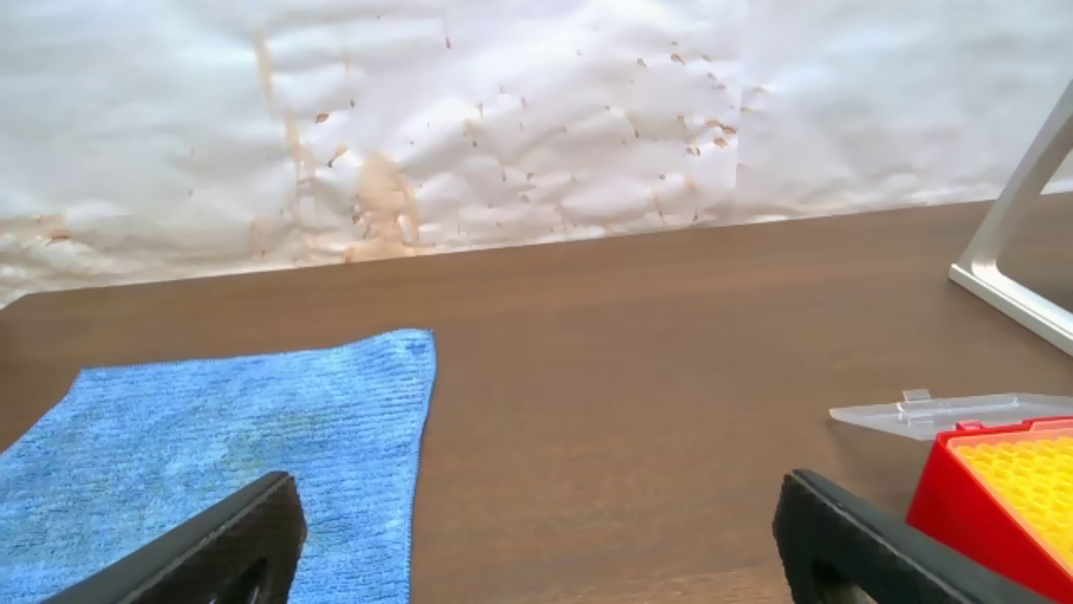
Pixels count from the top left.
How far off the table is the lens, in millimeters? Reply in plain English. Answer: The camera is 253 millimeters above the table.
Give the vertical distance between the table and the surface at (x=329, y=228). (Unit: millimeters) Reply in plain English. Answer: Measured up from the table, the surface at (x=329, y=228) is at 39 millimeters.
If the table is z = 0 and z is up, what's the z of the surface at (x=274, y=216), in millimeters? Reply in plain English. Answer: Relative to the table, the height of the surface at (x=274, y=216) is 60 millimeters.
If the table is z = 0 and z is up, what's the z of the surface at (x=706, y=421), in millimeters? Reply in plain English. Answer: The surface at (x=706, y=421) is 0 millimeters above the table.
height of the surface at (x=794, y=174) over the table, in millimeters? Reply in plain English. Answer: Measured up from the table, the surface at (x=794, y=174) is at 51 millimeters.
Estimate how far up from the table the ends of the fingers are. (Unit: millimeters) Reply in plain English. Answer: The fingertips are 175 millimeters off the table.
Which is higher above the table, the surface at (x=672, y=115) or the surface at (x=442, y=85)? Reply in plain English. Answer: The one that's higher is the surface at (x=442, y=85).
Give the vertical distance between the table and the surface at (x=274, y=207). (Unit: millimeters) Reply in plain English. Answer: Measured up from the table, the surface at (x=274, y=207) is at 69 millimeters.
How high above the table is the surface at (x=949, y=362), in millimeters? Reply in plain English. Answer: Relative to the table, the height of the surface at (x=949, y=362) is 0 millimeters.
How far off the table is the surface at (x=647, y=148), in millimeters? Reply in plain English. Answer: Relative to the table, the height of the surface at (x=647, y=148) is 94 millimeters.
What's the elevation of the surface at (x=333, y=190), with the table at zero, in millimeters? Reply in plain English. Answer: The surface at (x=333, y=190) is 81 millimeters above the table.
